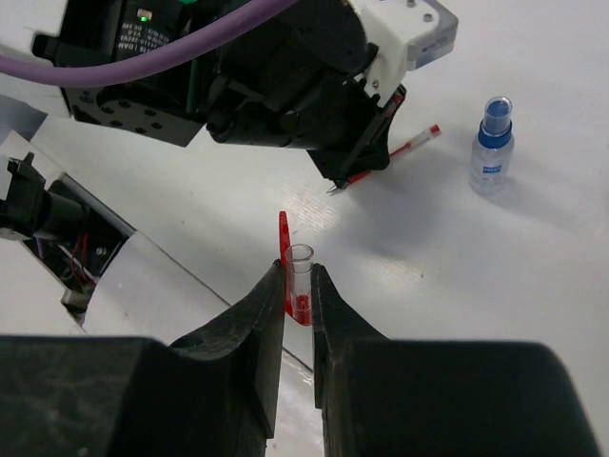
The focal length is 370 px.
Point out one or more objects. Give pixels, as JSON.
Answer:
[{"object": "red clip", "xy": [284, 234]}]

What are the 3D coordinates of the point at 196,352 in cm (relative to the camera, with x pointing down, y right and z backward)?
(2.3, -2.1, -6.6)

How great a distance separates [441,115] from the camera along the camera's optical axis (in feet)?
1.32

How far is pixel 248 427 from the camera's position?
0.229ft

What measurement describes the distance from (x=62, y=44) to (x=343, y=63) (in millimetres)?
141

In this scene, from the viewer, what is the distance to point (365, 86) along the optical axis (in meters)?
0.28

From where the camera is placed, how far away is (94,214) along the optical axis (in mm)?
532

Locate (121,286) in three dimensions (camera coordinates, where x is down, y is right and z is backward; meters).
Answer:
(0.079, -0.250, -0.484)

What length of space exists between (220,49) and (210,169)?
1.011ft

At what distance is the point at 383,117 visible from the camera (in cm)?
29.4

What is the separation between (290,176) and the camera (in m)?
0.45

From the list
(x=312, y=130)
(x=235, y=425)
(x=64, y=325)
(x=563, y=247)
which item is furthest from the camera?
(x=64, y=325)

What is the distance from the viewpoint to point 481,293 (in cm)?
34.0

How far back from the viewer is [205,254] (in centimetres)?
45.9

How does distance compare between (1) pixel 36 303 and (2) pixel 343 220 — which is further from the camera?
(1) pixel 36 303

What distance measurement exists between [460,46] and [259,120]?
0.30 metres

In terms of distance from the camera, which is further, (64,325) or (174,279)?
(64,325)
